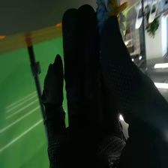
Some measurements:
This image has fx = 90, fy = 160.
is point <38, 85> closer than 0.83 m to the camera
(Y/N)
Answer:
Y
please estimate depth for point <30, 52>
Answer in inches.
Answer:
~14.2 in
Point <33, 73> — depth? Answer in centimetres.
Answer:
~36.9 cm
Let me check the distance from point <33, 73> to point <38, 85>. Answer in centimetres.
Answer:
~3.6 cm
